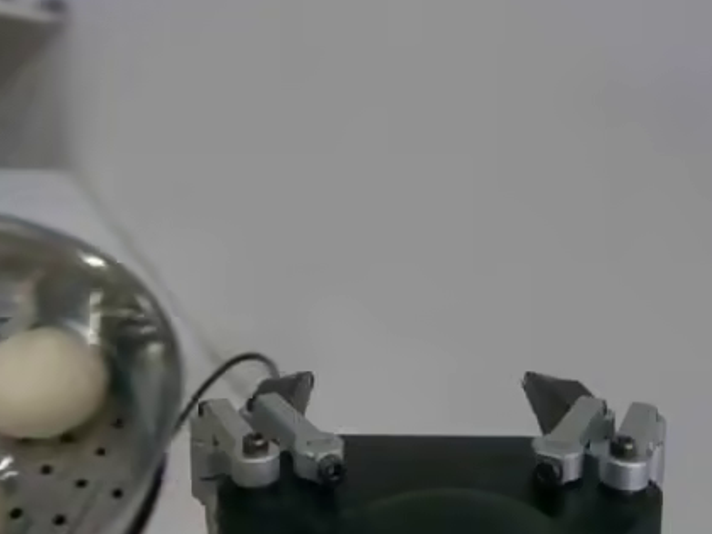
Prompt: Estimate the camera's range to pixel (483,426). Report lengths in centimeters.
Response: 41.1

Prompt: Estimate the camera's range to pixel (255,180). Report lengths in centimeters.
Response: 57.3

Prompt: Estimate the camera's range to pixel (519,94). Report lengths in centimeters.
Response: 35.4

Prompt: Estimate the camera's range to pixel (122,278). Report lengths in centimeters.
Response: 41.1

